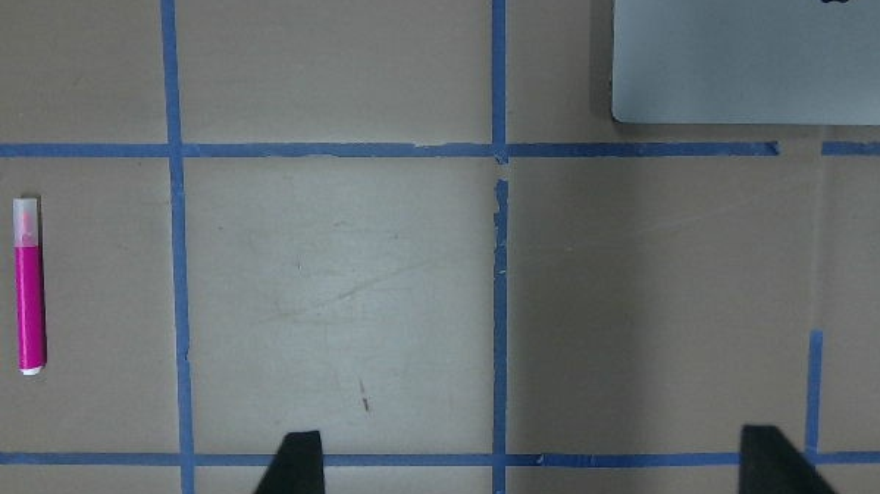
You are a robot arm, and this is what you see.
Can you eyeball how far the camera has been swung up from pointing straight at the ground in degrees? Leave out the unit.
10
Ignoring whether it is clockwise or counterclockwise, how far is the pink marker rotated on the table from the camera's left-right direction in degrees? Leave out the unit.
90
